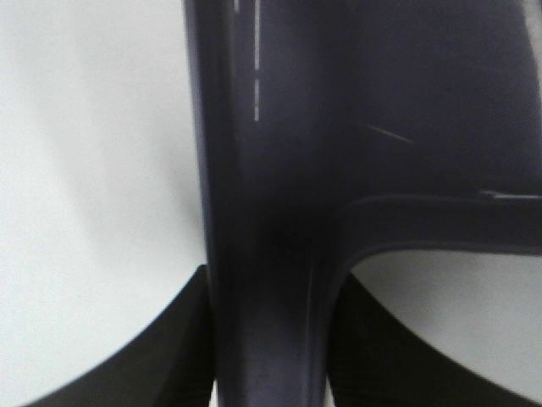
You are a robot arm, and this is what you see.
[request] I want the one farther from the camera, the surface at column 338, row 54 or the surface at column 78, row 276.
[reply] surface at column 78, row 276
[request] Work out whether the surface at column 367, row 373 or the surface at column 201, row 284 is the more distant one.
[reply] surface at column 201, row 284
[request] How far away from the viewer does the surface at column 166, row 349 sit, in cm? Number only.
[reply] 7.6
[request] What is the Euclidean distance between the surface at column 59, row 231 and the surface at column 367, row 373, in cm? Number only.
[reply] 10.0
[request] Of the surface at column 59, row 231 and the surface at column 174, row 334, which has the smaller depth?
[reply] surface at column 174, row 334
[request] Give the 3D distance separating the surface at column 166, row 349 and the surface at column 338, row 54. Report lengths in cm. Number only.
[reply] 7.3
